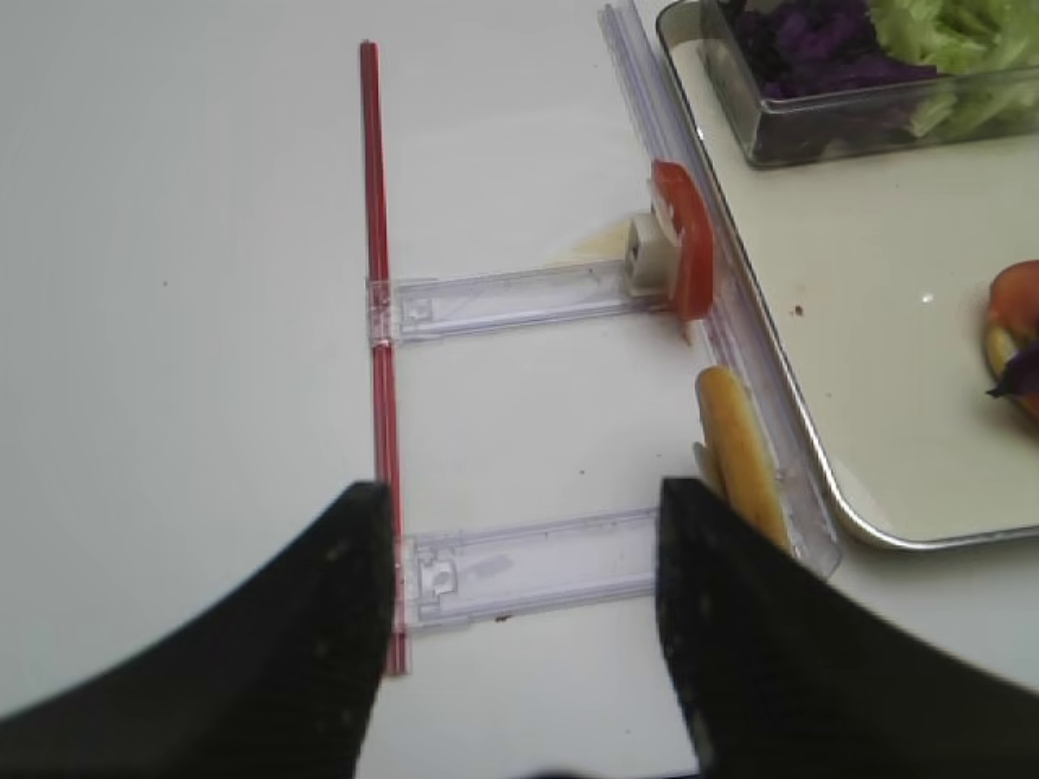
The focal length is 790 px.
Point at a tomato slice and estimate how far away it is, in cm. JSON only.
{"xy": [694, 288], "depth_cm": 36.3}
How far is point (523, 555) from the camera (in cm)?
33.8
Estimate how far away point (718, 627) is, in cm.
9.1
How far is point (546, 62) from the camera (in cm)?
51.7
